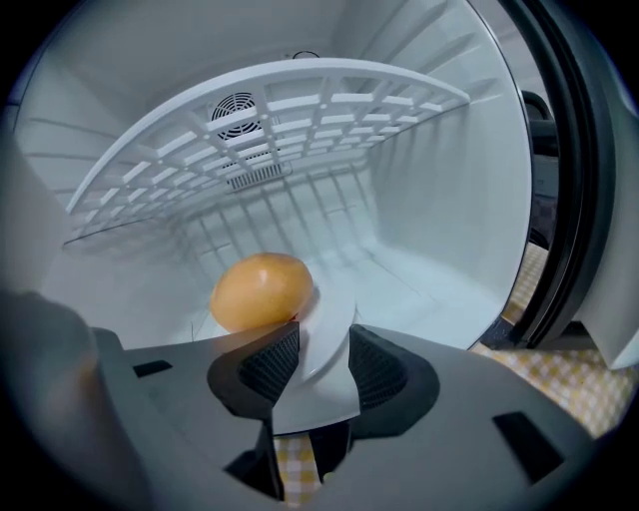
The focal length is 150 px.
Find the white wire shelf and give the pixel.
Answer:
(280, 110)

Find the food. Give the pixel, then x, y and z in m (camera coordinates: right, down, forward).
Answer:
(262,289), at (-0.043, 0.028, 0.104)

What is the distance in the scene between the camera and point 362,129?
12.5 centimetres

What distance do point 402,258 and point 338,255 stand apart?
0.334ft

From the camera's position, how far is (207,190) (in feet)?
0.606

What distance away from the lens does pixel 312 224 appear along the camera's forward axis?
236 mm

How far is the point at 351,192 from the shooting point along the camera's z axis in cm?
23.2

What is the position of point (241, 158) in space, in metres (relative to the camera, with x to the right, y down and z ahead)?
(-0.073, -0.086, 0.117)

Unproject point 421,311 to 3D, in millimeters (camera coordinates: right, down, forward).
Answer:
(90, 54, 115)

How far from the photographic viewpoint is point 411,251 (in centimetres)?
18.9

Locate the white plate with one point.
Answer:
[324,298]

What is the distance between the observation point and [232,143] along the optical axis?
3.36 inches

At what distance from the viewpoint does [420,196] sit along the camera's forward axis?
0.147 metres

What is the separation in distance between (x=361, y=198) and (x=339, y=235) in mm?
72

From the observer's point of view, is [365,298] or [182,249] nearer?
[365,298]

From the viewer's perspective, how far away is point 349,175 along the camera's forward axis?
222mm

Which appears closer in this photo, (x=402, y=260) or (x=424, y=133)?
(x=424, y=133)

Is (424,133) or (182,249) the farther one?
(182,249)

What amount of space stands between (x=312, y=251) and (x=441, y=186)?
0.647 ft

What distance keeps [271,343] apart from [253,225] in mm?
187
